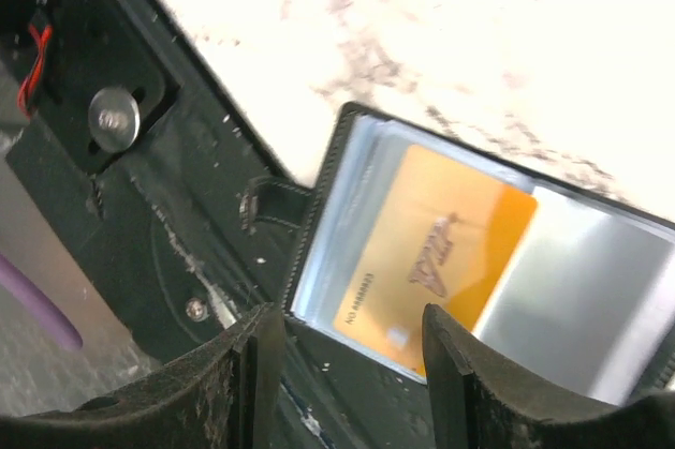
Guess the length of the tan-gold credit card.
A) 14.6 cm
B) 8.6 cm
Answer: B) 8.6 cm
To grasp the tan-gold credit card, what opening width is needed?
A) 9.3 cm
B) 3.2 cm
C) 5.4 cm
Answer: C) 5.4 cm
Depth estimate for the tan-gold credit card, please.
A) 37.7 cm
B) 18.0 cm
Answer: B) 18.0 cm
